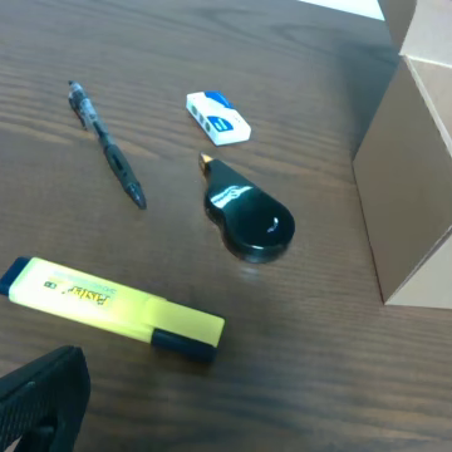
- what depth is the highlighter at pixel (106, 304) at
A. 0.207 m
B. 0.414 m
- A
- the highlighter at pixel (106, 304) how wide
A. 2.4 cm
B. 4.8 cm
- A
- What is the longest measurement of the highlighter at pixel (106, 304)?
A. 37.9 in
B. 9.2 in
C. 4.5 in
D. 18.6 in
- C
